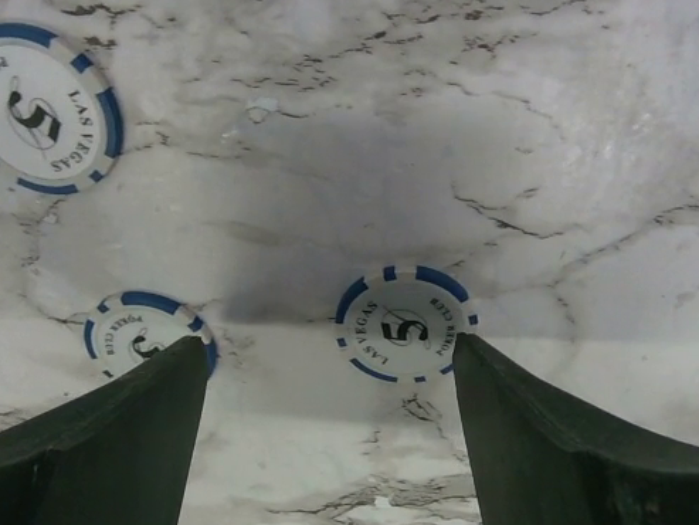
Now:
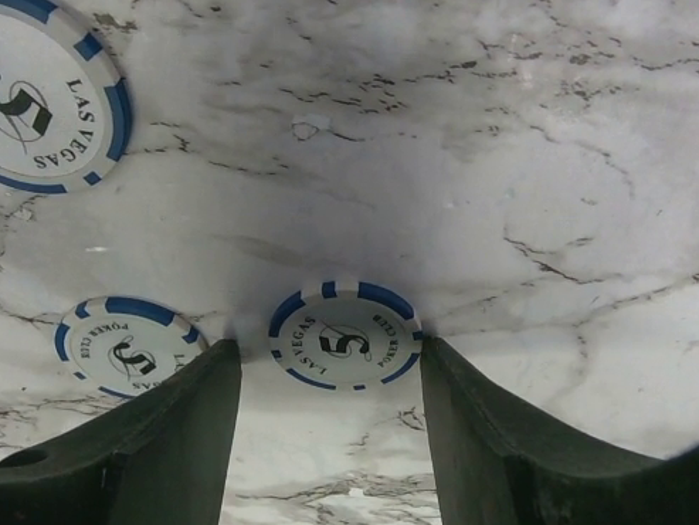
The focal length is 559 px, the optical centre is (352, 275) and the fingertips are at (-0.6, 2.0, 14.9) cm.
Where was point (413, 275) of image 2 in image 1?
[381, 245]
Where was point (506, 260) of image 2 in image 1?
[463, 220]
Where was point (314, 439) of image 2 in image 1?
[328, 437]
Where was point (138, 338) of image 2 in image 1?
[151, 329]
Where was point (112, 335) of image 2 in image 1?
[130, 328]
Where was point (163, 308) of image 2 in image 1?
[170, 299]
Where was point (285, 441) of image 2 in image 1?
[302, 442]
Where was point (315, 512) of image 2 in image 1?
out of view
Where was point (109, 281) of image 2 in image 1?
[123, 276]
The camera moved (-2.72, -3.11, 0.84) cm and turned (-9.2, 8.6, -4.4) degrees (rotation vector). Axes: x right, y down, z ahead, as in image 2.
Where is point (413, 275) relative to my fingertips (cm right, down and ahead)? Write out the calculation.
In image 1: (381, 245)
Lens distortion: small
With the camera's turn undone = (381, 245) rotated by (9.2, -8.6, 4.4) degrees = (302, 152)
Shift in y = 152 − 275 = -123 px
Pixels from centre = 152 − 275 = -123 px
Depth = (focal length × move down − pixels from centre × move ahead) / shift = (559 × (-3.11) − (-123) × 0.84) / (-123) = (-1738.49 − (-103.32)) / (-123) = -1635.17 / (-123) = 13.3 cm
Right of the camera = (x − centre x) × depth / focal length = (413 − 352) × 13.3 / 559 = 1.5 cm
Down from the camera = (y − centre y) × depth / focal length = (275 − 275) × 13.3 / 559 = 0.0 cm
From the fingertips = (right, down, depth) − fingertips = (1.5, 0.0, 13.3) − (-0.6, 2.0, 14.9) = (2.1, -2.0, -1.6) cm
Between the fingers? no
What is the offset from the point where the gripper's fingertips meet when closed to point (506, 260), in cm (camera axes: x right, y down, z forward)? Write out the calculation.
In image 1: (463, 220)
Lens distortion: small
With the camera's turn undone = (463, 220) rotated by (9.2, -8.6, 4.4) degrees = (387, 135)
Shift in y = 135 − 260 = -125 px
Pixels from centre = 135 − 275 = -140 px
Depth = (focal length × move down − pixels from centre × move ahead) / shift = (559 × (-3.11) − (-140) × 0.84) / (-125) = (-1738.49 − (-117.6)) / (-125) = -1620.89 / (-125) = 13.0 cm
Right of the camera = (x − centre x) × depth / focal length = (506 − 352) × 13.0 / 559 = 3.6 cm
Down from the camera = (y − centre y) × depth / focal length = (260 − 275) × 13.0 / 559 = -0.3 cm
From the fingertips = (right, down, depth) − fingertips = (3.6, -0.3, 13.0) − (-0.6, 2.0, 14.9) = (4.2, -2.3, -1.9) cm
Between the fingers? no
